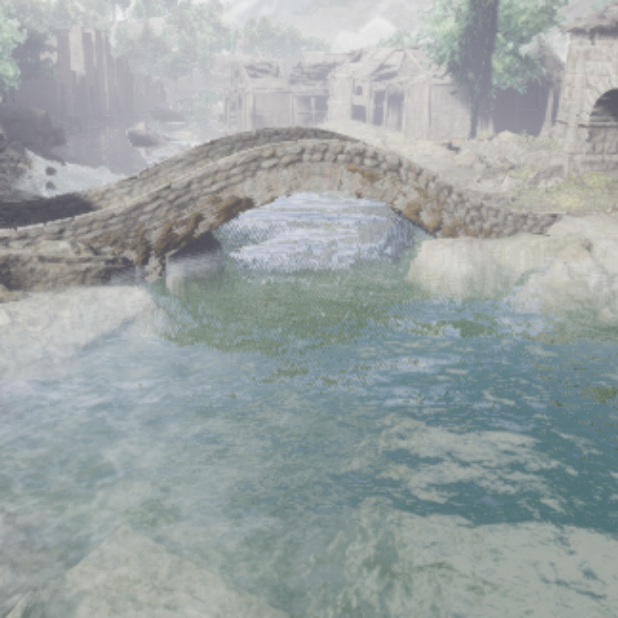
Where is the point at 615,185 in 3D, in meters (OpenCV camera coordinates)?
(13.60, -5.44, 25.10)

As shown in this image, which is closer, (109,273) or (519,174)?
(109,273)

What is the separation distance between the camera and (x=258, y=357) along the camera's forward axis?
1641cm

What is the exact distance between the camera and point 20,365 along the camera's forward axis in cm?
1449

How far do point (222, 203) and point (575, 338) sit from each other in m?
11.1

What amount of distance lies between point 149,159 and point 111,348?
121 feet

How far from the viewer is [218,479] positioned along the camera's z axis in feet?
38.7

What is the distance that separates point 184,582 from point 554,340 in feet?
36.8

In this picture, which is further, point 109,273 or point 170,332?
point 109,273

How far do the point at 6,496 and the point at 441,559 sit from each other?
7065mm

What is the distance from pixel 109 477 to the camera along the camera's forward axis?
11934 millimetres

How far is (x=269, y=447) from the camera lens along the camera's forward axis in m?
12.9

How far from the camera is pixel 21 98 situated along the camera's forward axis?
76.9 meters

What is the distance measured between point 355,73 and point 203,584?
60.6 m

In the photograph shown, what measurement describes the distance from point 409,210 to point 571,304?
636 cm

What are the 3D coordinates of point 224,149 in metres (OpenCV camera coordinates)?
(-3.00, -5.87, 22.16)

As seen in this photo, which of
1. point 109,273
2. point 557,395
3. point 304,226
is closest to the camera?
point 557,395

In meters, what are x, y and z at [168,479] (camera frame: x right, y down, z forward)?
(-2.42, 2.97, 11.95)

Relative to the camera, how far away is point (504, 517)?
10.7 metres

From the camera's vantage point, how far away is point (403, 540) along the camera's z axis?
10389 millimetres

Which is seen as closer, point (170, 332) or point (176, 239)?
point (170, 332)

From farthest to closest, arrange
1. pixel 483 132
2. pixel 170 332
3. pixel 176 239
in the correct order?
pixel 483 132, pixel 176 239, pixel 170 332

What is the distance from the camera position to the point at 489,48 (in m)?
42.2
